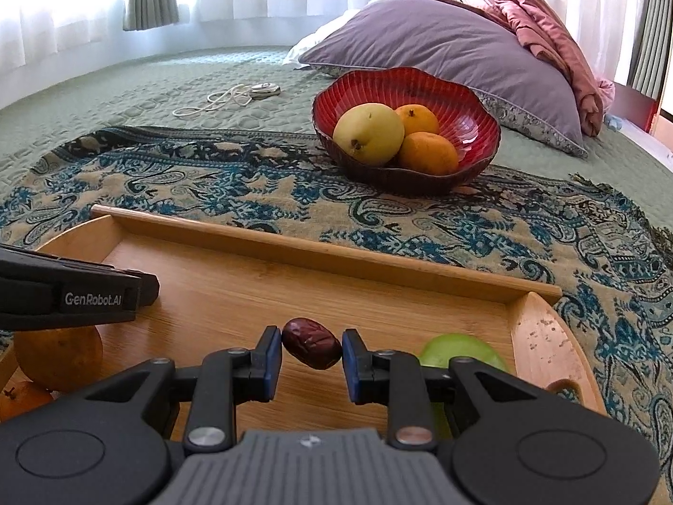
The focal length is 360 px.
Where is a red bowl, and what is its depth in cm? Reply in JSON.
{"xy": [465, 122], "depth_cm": 37.5}
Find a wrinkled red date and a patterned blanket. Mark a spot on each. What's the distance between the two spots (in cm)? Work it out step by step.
Wrinkled red date: at (306, 339), depth ≈ 13.6 cm
Patterned blanket: at (577, 236), depth ≈ 29.6 cm
Difference across the image ≈ 28.3 cm
Depth difference = 29.6 − 13.6 = 16.0 cm
Distance = √(difference across the image² + depth difference²) = √(28.3² + 16.0²) = 32.5 cm
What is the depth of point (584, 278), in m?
0.239
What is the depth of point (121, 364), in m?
0.172
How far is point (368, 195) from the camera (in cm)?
32.8
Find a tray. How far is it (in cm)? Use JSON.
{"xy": [227, 281], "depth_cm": 22.7}
